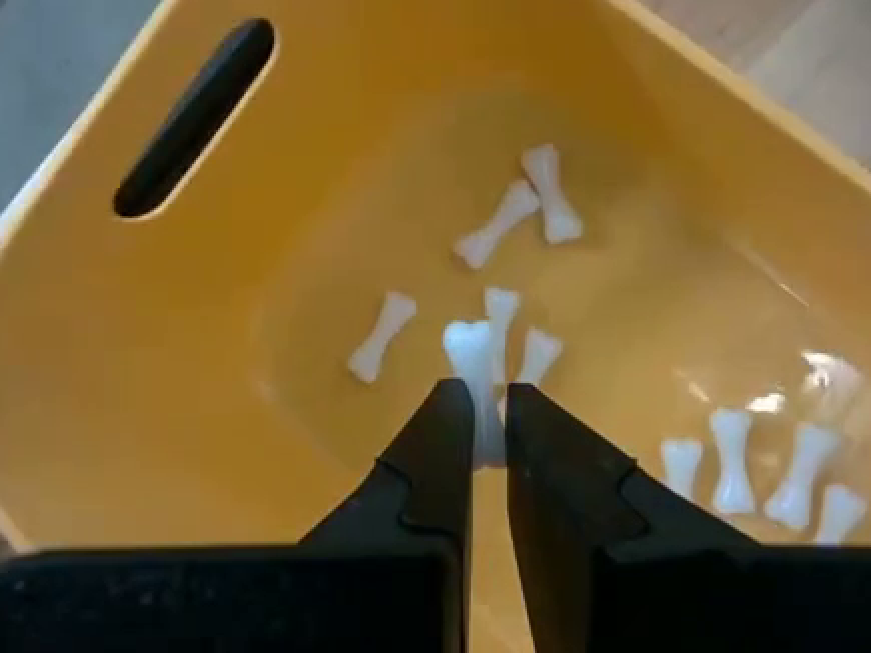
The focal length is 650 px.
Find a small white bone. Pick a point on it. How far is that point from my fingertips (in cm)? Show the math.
Where the fingertips would meet: at (490, 411), depth ≈ 11.0 cm
Small white bone: at (787, 509), depth ≈ 15.2 cm
Forward = object depth − fingertip depth = 15.2 − 11.0 = 4.2 cm
Right of the fingertips ≈ 7.4 cm
Down from the fingertips ≈ 3.1 cm
Straight-line distance = √(forward² + right² + down²) = √(4.2² + 7.4² + 3.1²) = 9.1 cm
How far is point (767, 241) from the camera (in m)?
0.148
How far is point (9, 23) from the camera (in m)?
1.213
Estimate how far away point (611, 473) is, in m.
0.073
